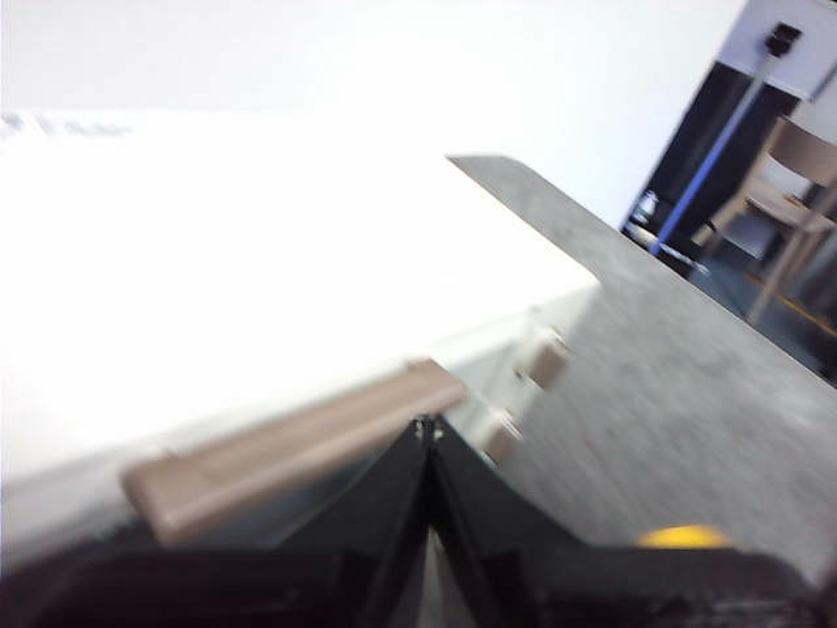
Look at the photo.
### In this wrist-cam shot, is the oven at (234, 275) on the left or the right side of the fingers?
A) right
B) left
B

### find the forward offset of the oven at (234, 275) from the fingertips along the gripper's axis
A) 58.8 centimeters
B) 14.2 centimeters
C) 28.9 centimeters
B

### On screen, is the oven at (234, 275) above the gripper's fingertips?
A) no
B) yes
B

